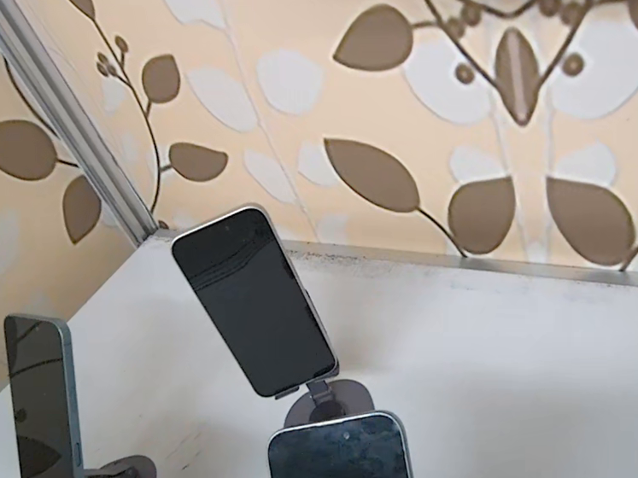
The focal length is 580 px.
Q: Give me the depth of the spot at (281, 14). Round it. Tell me briefly.
A: About 55 centimetres.
Q: nearer the camera? the spot at (17, 241) or the spot at (259, 316)
Tell me briefly.
A: The spot at (259, 316).
Q: Is the spot at (351, 17) or the spot at (53, 412) the nearer one? Answer in a sentence.
A: The spot at (53, 412) sits closer.
Q: I'd like the distance from the camera to the spot at (502, 163). Round it. Answer in a sentence.
A: I'd estimate 52 centimetres.
Q: Kindly provide the distance between the spot at (502, 163) and the spot at (388, 3). Round it. Tell me briefly.
A: Looks like 16 centimetres.
Q: How far from the camera would you say the spot at (388, 3) is? Round it. Tell me briefly.
A: 49 centimetres.
